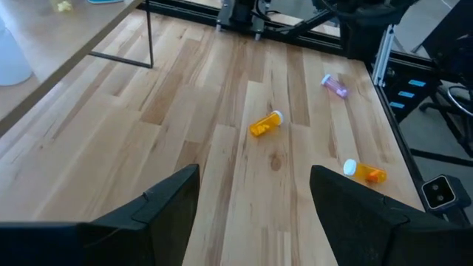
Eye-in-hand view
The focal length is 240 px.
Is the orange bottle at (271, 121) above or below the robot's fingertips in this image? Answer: The orange bottle at (271, 121) appears above the robot's fingertips in the image.
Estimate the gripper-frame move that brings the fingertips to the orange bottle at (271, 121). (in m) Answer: Go 0.049 m to the right, 0.069 m down and 0.317 m forward.
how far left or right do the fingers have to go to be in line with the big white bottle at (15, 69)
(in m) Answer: I'd say 0.205 m to the left.
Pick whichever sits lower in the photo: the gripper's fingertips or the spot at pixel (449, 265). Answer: In the photo, the spot at pixel (449, 265) appears lower than the gripper's fingertips.
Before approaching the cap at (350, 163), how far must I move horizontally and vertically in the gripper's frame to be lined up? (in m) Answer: To center the cap at (350, 163) on the tool axis, the gripper moves 0.175 m to the right and 0.124 m down.
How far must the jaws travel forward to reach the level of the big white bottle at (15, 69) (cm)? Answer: 11.7 cm or so.
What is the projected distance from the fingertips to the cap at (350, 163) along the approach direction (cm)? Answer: Still 25.9 cm.
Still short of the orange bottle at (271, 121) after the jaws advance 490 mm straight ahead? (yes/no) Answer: No.
